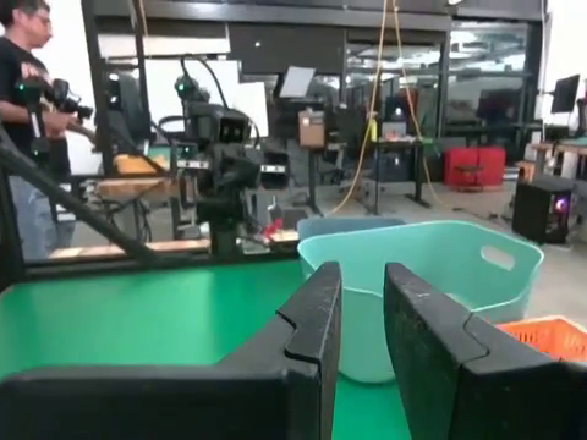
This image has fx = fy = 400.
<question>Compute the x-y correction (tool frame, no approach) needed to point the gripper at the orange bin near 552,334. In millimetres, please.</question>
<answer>234 mm right and 220 mm down</answer>
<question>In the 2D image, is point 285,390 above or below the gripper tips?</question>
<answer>below</answer>
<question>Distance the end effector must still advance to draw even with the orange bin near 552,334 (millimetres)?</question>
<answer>270 mm</answer>
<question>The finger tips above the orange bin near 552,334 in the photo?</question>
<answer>yes</answer>
